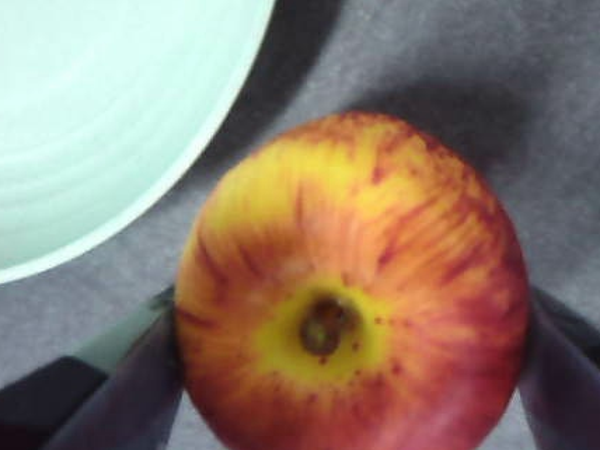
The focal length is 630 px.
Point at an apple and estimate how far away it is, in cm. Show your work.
Pixel: (351, 282)
Endpoints: (175, 302), (527, 298)
Size in pixels = sqrt((527 - 175)^2 + (302 - 298)^2) = 352 px
Physical size ≈ 6.1 cm
Depth = focal length * physical size / size in pixels = 630 * 6.1 / 352 = 10.9 cm
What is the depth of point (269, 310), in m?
0.107
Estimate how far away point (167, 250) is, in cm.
17.7
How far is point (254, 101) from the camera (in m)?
0.167
